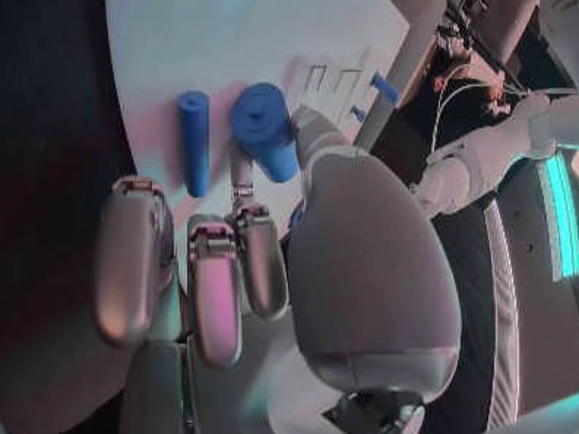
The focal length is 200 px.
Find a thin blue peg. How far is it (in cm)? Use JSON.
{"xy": [193, 142], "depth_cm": 8.5}
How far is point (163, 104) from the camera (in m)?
0.077
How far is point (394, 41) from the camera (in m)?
0.244
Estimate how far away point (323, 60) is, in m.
0.151
